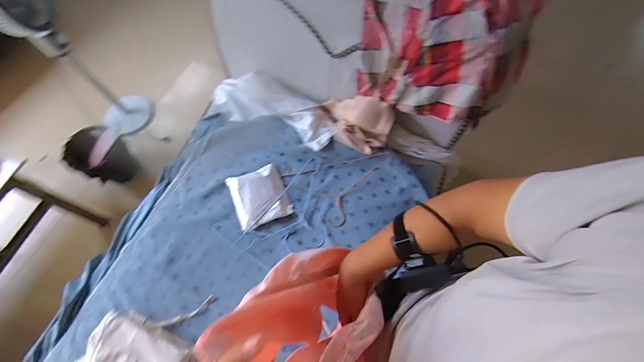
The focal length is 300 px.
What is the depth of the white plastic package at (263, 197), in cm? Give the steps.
Endpoints: (251, 172), (269, 222)
Physical size: about 17.0 cm
Apparent size = sqrt((269 - 251)^2 + (222 - 172)^2) = 53 px
Depth = focal length * physical size / apparent size = 300 * 17.0 / 53 = 96.2 cm
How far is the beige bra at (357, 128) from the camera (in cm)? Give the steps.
Endpoints: (320, 108), (391, 108)
Physical size: about 24.1 cm
Apparent size = 391 - 320 = 71 px
Depth = focal length * physical size / apparent size = 300 * 24.1 / 71 = 101.8 cm
